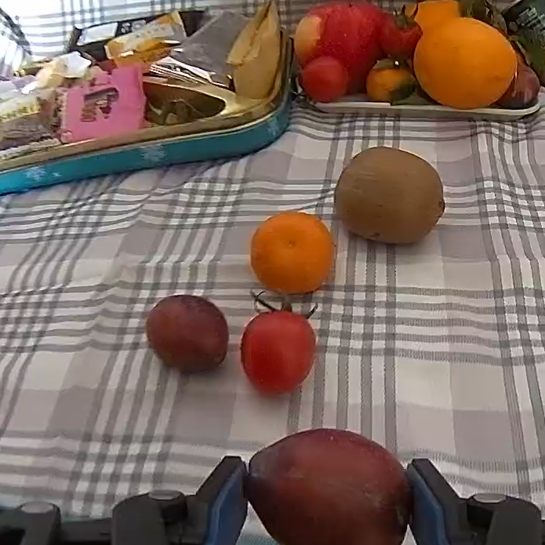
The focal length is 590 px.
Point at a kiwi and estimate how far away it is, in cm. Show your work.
Pixel: (386, 198)
Endpoints: (337, 182), (444, 209)
Size in the image = √((444 − 337)² + (209 − 182)²) = 110 px
Physical size ≈ 5.9 cm
Depth = focal length × physical size ÷ size in the image = 590 × 5.9 ÷ 110 = 31.6 cm
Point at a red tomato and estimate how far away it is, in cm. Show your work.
Pixel: (277, 343)
Endpoints: (278, 310), (278, 394)
Size in the image = 394 − 310 = 84 px
Physical size ≈ 3.7 cm
Depth = focal length × physical size ÷ size in the image = 590 × 3.7 ÷ 84 = 26.0 cm
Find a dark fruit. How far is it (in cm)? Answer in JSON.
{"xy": [330, 495], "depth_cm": 12.1}
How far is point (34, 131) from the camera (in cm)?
38.4
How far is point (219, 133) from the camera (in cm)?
37.8
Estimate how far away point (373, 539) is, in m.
0.120
